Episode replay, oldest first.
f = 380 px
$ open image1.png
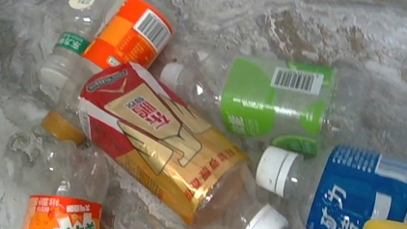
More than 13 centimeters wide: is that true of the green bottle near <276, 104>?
Nope
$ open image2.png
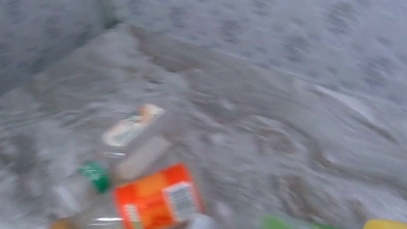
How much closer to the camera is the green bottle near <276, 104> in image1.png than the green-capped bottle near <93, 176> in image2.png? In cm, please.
14.5 centimeters
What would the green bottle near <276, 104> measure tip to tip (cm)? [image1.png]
Approx. 13.9 centimeters
